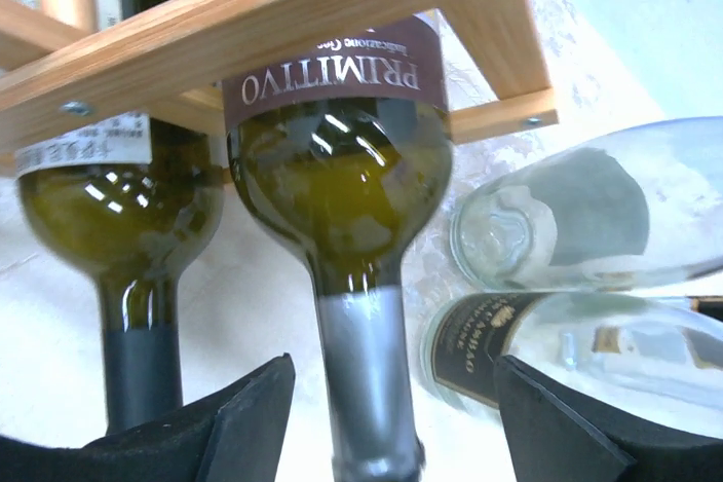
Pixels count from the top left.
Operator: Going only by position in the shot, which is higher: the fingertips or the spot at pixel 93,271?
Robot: the spot at pixel 93,271
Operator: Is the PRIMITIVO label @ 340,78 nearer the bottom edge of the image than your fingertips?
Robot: no
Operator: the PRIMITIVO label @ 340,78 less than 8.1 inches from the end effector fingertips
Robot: yes
